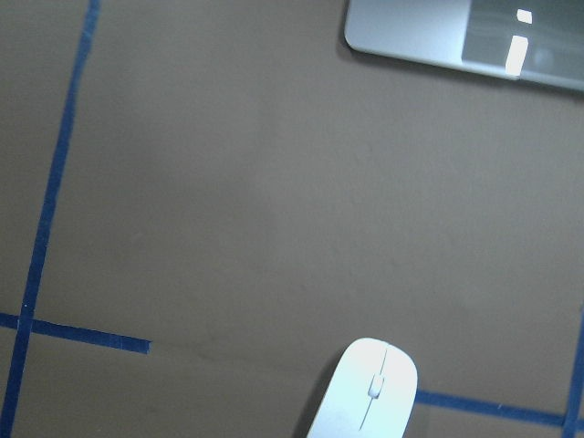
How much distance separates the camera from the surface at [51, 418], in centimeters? 30.3 cm.
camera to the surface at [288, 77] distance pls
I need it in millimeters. 311 mm.
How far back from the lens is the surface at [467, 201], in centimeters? 30.9 cm.
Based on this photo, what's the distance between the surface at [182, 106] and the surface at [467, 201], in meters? 0.219 m.
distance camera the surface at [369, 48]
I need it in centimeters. 31.0 cm.
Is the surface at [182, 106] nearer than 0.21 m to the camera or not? Nope.
